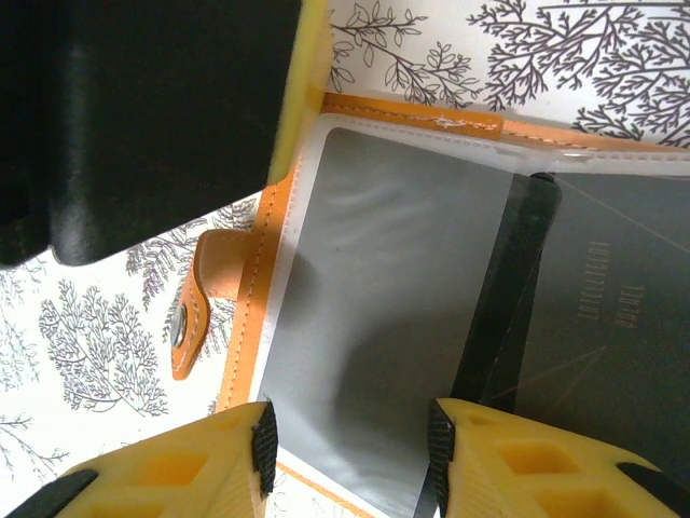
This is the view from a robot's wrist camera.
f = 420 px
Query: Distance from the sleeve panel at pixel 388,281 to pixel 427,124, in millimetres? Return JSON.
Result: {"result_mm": 36}
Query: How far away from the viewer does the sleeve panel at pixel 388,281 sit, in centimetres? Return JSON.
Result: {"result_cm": 10}
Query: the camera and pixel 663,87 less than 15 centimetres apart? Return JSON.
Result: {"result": true}
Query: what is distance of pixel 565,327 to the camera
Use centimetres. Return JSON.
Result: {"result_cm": 8}
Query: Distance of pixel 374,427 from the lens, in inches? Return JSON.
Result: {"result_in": 4}
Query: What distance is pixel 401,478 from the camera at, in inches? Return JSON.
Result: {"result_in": 4}
